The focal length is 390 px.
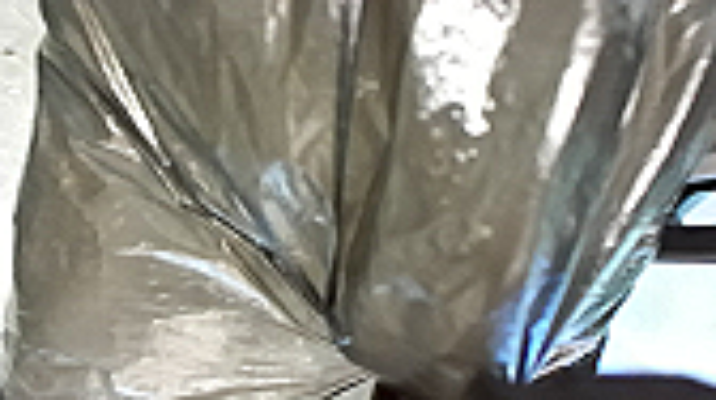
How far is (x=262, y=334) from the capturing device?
0.139m

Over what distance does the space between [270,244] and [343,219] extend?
0.086 ft

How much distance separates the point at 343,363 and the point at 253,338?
0.035m

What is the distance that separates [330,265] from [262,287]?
0.027 metres

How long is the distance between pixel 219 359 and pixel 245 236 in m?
0.048

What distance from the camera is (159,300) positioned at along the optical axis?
14.2 cm

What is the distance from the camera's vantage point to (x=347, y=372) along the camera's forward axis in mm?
148

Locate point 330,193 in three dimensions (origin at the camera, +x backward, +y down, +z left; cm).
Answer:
(-12.9, -0.2, 0.9)

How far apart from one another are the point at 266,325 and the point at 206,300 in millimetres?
24

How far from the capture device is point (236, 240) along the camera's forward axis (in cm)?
13.6

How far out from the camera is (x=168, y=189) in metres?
0.142

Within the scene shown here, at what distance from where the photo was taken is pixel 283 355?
14.1 centimetres

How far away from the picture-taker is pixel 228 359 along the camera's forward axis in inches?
5.58

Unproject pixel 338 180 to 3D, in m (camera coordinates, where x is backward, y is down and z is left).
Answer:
(-0.129, -0.006, 0.006)

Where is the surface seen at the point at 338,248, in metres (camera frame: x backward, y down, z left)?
(-0.129, 0.016, 0.006)

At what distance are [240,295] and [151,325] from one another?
0.124 ft

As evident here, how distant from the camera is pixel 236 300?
138 mm

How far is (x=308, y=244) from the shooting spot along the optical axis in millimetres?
129
